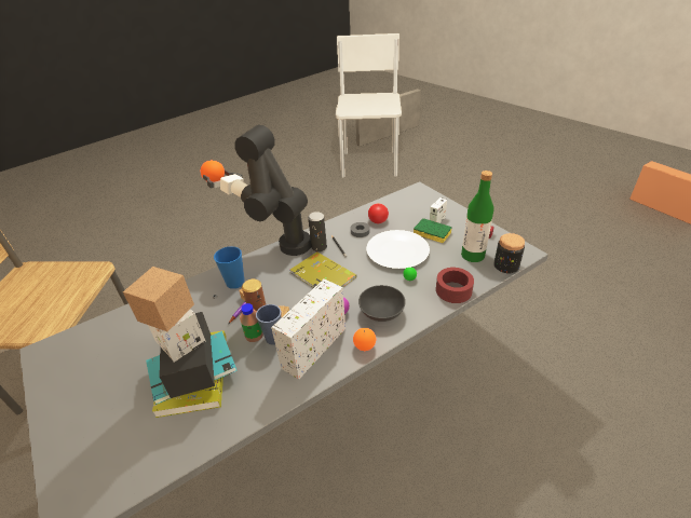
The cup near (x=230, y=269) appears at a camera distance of 1.31 metres.
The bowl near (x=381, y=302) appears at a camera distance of 1.29 metres.
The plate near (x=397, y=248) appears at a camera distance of 1.48 metres.
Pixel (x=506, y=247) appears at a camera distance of 1.31 metres.
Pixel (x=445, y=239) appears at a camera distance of 1.51 metres.
